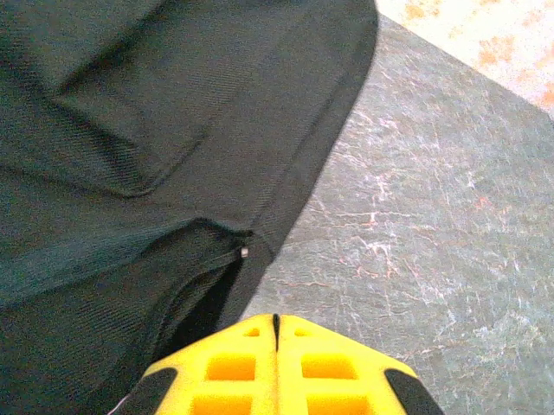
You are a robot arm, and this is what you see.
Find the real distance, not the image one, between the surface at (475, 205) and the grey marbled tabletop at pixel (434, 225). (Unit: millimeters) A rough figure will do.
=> 83 millimeters
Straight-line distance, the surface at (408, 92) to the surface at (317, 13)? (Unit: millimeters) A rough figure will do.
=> 245 millimeters
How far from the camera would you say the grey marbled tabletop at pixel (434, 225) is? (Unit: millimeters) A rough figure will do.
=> 343 millimeters
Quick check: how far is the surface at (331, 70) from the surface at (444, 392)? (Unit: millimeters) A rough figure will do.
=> 260 millimeters
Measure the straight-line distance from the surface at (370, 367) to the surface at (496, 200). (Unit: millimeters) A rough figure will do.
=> 423 millimeters
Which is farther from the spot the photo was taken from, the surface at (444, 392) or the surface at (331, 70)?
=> the surface at (444, 392)
